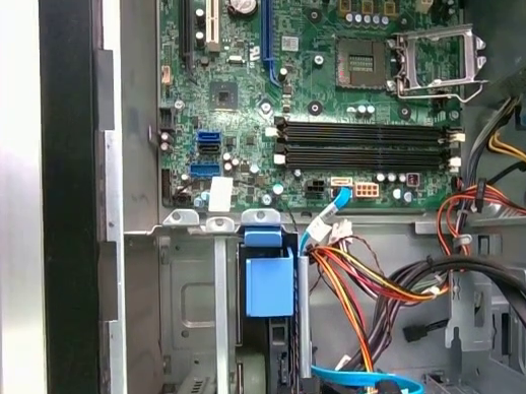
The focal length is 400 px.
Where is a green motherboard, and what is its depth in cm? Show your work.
Location: (307, 59)
Edges: (159, 103), (458, 103)
Size in pixels = 458 - 159 = 299 px
Actual size ≈ 24.0 cm
Distance = focal length · actual size / size in pixels = 400 · 24.0 / 299 = 32.1 cm
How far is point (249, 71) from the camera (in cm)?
31.4
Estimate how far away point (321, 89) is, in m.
0.32
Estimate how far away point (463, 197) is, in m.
0.31
